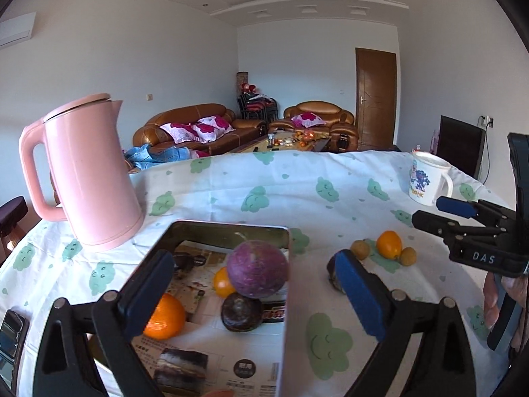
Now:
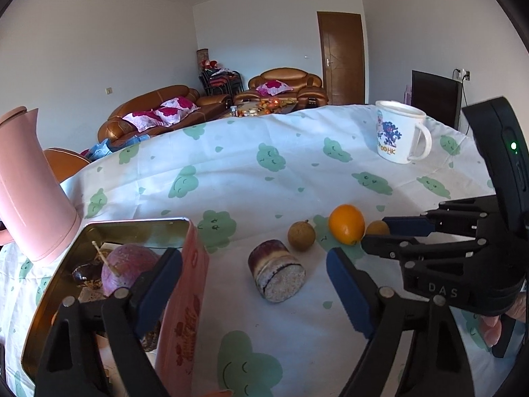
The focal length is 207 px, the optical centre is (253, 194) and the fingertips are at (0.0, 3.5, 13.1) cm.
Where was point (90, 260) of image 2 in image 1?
[175, 252]
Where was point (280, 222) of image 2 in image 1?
[342, 240]
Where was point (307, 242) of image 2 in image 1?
[365, 254]
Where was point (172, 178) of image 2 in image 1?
[244, 194]
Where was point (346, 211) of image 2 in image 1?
[390, 235]
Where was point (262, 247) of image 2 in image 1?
[340, 253]
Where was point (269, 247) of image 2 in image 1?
[344, 254]
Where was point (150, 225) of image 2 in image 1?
[244, 230]
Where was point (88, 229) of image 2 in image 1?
[174, 225]
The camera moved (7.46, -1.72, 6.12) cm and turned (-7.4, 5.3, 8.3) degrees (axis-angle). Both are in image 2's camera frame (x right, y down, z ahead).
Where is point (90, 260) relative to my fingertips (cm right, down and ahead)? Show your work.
Match in image 1: (175, 252)
Lens distortion: too large to triangulate
Depth ≈ 17.9 cm
Right of the camera ≈ -19.4 cm
Down from the camera ≈ 7.8 cm
Offset = (right, down, depth) − fingertips = (-19.4, 7.8, 17.9) − (0.0, 3.5, 13.1) = (-19.4, 4.3, 4.8) cm
If I closed now, would that point be between the fingertips? no
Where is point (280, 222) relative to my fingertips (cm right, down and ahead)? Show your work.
Match in image 1: (342, 240)
Lens distortion: too large to triangulate
Depth ≈ 21.9 cm
Right of the camera = (x − centre x) × depth / focal length = (280 − 253) × 21.9 / 207 = 2.9 cm
Down from the camera = (y − centre y) × depth / focal length = (222 − 194) × 21.9 / 207 = 3.0 cm
Offset = (right, down, depth) − fingertips = (2.9, 3.0, 21.9) − (0.0, 3.5, 13.1) = (2.9, -0.5, 8.8) cm
If I closed now, would that point be between the fingertips? no
